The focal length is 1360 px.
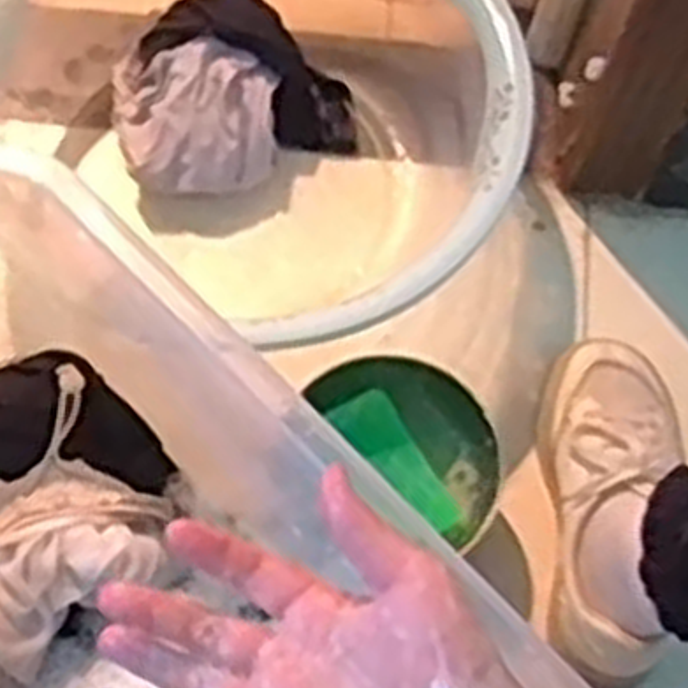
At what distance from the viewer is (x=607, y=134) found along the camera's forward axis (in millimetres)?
992

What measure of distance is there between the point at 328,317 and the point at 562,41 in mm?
346

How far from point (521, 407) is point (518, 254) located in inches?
4.77

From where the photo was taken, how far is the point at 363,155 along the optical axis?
3.436 feet

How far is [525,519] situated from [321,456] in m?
0.346

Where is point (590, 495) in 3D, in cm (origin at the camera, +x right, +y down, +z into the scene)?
(15.3, 9.4, 85.5)

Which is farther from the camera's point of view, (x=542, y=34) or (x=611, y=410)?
(x=542, y=34)

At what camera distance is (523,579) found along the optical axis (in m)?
0.930

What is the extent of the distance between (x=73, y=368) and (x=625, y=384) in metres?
0.373

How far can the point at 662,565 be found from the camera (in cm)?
73.7

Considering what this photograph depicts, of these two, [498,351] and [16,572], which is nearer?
[16,572]

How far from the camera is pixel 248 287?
1.004m

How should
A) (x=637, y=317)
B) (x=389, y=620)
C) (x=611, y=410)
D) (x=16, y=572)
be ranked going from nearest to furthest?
(x=389, y=620)
(x=16, y=572)
(x=611, y=410)
(x=637, y=317)

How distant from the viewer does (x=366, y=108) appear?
105.2 cm

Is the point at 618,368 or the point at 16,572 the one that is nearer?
the point at 16,572

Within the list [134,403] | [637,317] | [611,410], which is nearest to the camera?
[134,403]

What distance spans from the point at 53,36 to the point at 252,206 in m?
0.234

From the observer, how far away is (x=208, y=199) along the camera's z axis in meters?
1.001

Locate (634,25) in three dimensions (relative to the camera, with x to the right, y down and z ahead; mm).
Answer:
(182, -200, 884)

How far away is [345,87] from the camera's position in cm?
105.8

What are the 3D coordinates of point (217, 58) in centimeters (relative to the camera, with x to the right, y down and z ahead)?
(-9.0, -20.0, 96.6)

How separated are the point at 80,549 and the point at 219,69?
1.267 ft

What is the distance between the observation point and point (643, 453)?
88.2cm
